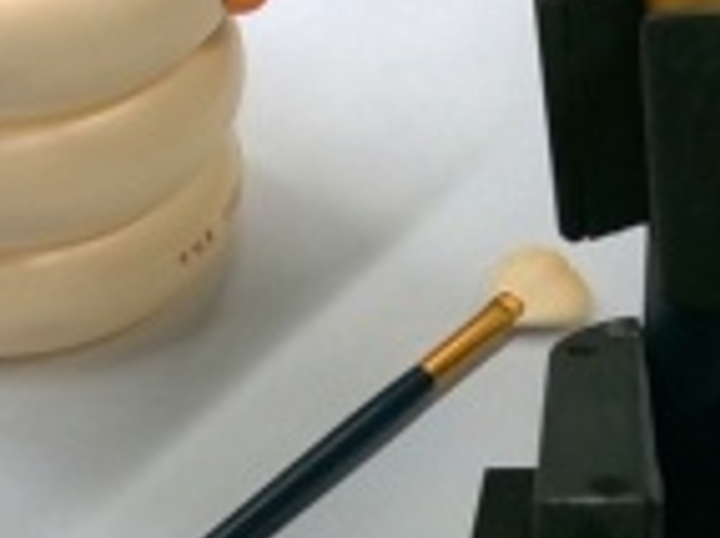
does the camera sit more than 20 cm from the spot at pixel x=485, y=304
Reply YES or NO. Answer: YES.
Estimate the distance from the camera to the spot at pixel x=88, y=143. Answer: ~22.0 cm.
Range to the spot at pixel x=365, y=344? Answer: ~27.2 cm.
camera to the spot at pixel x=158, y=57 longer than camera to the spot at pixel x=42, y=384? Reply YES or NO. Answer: NO.
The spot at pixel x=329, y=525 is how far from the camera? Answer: ~23.7 cm.
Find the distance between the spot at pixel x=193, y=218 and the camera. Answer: ~25.5 cm.
